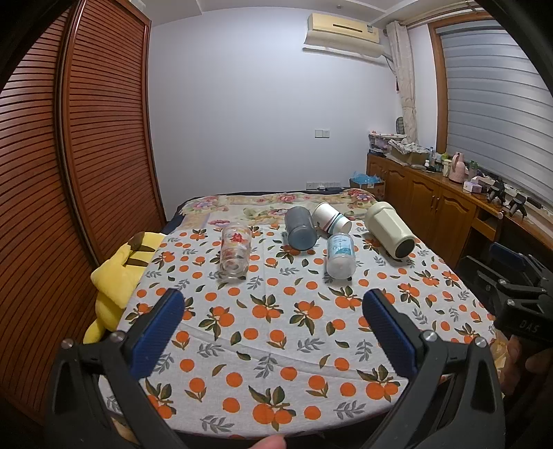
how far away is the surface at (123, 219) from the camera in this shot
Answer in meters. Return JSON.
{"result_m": 0.83}
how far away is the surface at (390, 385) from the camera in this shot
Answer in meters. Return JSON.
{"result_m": 0.19}
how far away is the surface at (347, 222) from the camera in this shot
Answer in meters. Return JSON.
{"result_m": 0.48}
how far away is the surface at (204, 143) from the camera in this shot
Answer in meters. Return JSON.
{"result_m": 2.04}
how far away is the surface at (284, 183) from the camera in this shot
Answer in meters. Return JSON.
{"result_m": 2.38}
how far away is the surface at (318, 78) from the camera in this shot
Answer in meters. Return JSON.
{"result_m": 1.83}
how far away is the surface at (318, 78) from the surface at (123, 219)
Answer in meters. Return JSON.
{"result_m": 2.22}
